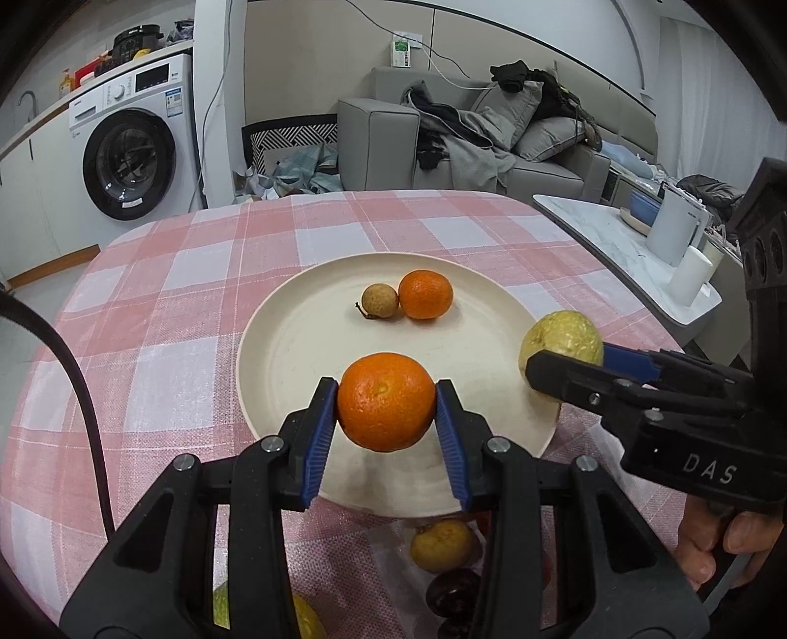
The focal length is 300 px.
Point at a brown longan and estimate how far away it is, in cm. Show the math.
Position in the image: (378, 302)
Endpoints: (361, 300), (398, 300)
Span in the image = 398 - 361 = 37 px
Real span ≈ 2.6 cm
Distance = focal length × real span / span in the image = 300 × 2.6 / 37 = 21.1 cm
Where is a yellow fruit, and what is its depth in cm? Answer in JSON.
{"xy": [442, 545], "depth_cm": 9.4}
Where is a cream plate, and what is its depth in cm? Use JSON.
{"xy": [275, 363], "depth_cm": 17.9}
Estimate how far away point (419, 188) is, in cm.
107.2
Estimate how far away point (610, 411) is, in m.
0.08
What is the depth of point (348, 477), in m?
0.13
